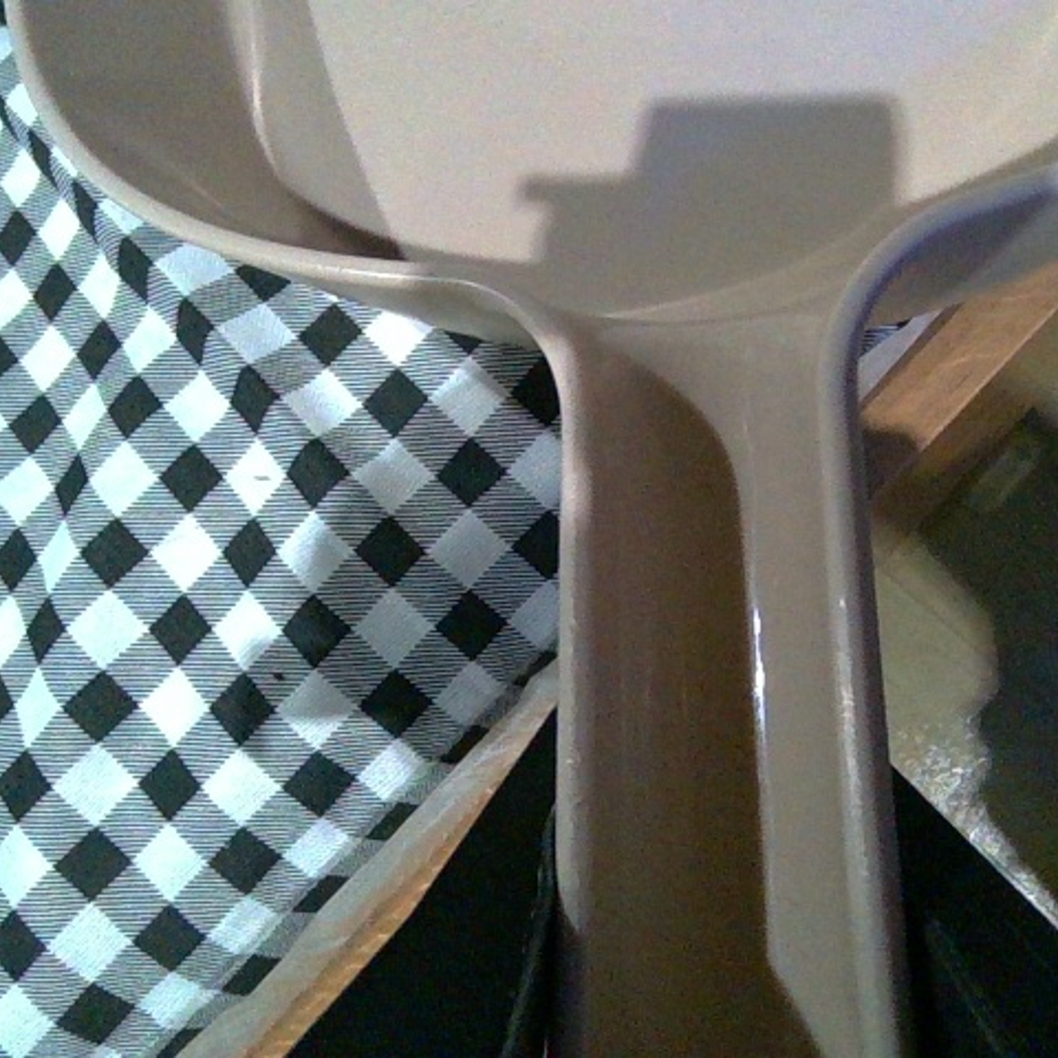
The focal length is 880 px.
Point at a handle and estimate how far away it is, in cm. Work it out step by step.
Location: (728, 871)
Edges: (564, 688), (877, 685)
Apparent size = sqrt((877 - 564)^2 + (688 - 685)^2) = 313 px
Physical size ≈ 2.7 cm
Distance = focal length * physical size / apparent size = 880 * 2.7 / 313 = 7.6 cm
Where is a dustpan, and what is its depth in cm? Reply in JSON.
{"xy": [684, 197], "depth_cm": 16.2}
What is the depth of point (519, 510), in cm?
16.2
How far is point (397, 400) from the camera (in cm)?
16.3
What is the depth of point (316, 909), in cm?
17.8
